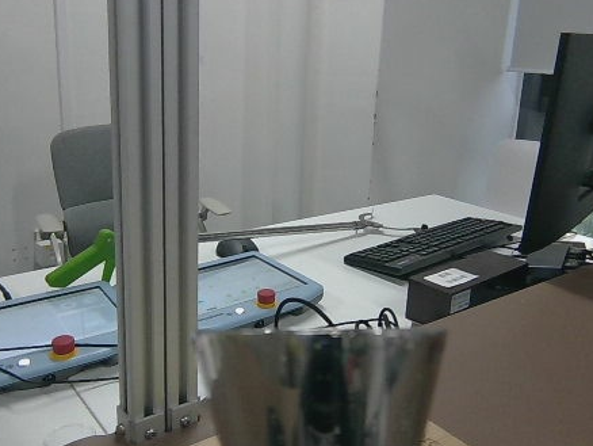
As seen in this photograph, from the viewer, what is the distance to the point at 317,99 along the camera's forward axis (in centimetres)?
252.6

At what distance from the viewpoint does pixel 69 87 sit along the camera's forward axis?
89.53 inches

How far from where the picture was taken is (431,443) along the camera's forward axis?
0.527m

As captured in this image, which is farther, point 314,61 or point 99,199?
point 314,61

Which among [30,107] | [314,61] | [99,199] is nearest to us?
[99,199]

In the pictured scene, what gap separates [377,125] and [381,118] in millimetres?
29

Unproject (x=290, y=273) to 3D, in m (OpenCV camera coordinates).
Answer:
(-0.011, 0.087, 1.102)

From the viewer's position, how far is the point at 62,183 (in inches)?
77.32

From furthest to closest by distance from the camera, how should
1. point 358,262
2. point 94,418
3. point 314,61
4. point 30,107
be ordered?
point 314,61 > point 30,107 > point 358,262 > point 94,418

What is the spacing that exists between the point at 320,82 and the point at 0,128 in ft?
3.949

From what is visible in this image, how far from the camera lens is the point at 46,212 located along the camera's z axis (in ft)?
7.692

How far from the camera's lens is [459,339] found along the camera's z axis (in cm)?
73.9

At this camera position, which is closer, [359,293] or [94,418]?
[94,418]

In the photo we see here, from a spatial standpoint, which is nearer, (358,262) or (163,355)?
(163,355)

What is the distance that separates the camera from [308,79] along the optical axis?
2550mm

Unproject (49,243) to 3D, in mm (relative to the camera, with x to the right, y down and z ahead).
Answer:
(-738, 61, 1846)

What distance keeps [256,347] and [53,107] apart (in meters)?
2.355

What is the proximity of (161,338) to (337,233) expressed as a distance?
935mm

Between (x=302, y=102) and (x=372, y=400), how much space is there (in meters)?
2.533

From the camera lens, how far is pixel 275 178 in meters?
2.738

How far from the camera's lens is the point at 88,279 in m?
1.060

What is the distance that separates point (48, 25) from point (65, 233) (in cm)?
79.7

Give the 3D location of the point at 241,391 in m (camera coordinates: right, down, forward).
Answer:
(-0.011, 0.033, 0.122)
